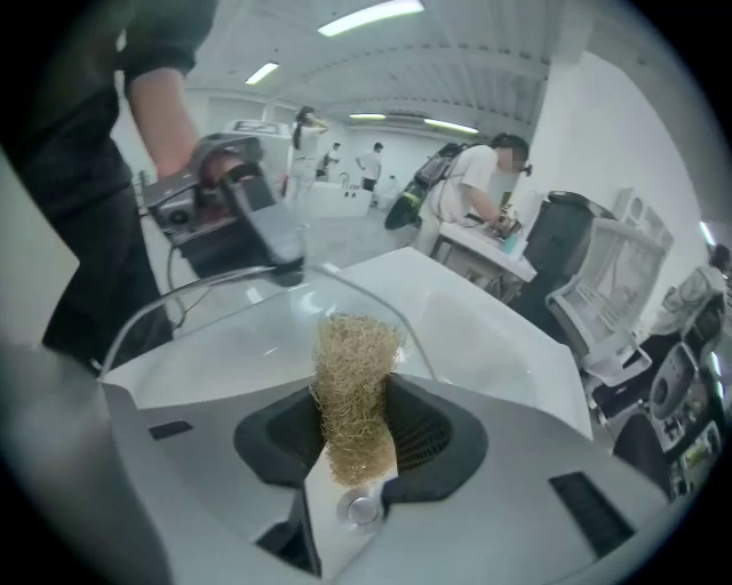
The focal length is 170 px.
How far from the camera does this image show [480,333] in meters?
0.22

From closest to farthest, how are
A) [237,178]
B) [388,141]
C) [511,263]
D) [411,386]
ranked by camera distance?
1. [411,386]
2. [237,178]
3. [511,263]
4. [388,141]

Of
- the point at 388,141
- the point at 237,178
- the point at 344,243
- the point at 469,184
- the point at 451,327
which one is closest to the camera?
the point at 237,178

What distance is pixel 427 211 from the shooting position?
3.586 ft

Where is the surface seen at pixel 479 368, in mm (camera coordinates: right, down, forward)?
(177, 122, 218)

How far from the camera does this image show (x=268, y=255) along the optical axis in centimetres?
10.5

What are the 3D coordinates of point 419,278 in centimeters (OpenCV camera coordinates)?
(9.2, -1.6, 27.3)

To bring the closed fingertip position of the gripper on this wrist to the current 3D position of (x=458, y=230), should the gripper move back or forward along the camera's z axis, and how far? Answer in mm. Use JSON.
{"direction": "forward", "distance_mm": 605}

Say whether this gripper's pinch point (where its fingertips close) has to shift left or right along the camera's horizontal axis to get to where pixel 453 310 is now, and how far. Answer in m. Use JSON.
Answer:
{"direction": "right", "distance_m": 0.146}

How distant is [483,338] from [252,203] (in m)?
0.31

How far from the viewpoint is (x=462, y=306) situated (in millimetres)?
243

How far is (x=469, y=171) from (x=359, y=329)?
122.5cm

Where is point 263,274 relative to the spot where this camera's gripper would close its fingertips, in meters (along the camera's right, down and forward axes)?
(-0.067, -0.063, 0.013)

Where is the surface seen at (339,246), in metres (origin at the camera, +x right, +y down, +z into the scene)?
(-0.352, -0.630, 2.540)

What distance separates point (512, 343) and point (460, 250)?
0.70m

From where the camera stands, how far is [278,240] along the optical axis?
10.7cm

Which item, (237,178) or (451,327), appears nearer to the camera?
(237,178)

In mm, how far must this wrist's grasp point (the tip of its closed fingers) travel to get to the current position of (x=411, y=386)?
41

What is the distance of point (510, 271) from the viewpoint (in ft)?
1.98

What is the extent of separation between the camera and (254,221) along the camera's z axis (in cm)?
10.2

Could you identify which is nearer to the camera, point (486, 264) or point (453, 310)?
point (453, 310)

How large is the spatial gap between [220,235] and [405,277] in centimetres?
24.2

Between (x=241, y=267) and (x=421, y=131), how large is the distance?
578.3cm

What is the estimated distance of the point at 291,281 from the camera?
13.0 cm

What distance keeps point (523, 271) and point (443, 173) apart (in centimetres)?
78.1

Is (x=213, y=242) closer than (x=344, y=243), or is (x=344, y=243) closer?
(x=213, y=242)

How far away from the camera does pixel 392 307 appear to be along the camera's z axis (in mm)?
216
